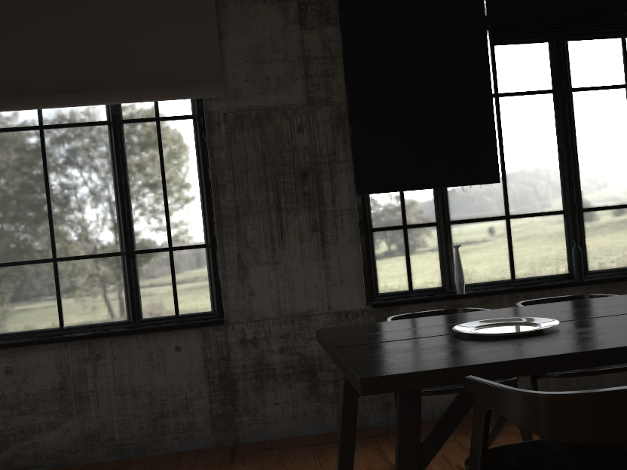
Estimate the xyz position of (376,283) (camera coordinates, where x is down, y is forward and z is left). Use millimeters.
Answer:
(402, 5500, -520)

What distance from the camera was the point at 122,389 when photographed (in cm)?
519

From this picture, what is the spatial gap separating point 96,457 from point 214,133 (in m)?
2.68

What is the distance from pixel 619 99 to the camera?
577 centimetres

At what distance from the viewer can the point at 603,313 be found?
359 cm

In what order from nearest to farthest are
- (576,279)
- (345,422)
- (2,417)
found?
(345,422)
(2,417)
(576,279)

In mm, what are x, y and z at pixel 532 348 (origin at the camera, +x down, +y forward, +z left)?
(480, 2796, -927)

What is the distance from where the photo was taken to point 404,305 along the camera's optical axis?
17.8 ft

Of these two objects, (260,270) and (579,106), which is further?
(579,106)

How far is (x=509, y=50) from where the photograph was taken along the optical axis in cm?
568

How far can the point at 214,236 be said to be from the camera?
17.6 feet

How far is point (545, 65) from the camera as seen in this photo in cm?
570

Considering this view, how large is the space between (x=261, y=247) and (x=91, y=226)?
1.34m

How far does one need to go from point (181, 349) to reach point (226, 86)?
2.09 meters

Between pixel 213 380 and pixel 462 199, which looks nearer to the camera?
pixel 213 380

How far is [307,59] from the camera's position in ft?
17.7

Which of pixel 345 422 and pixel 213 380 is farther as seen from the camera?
pixel 213 380

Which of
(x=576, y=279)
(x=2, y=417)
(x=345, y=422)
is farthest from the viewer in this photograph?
(x=576, y=279)

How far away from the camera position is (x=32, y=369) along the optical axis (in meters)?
5.12

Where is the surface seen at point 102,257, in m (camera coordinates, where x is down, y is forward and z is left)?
(0.18, 5.29, 1.66)

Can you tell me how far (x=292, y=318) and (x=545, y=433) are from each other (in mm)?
3361

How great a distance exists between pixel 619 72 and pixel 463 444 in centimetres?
347

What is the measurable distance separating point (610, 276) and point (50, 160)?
4.72 meters
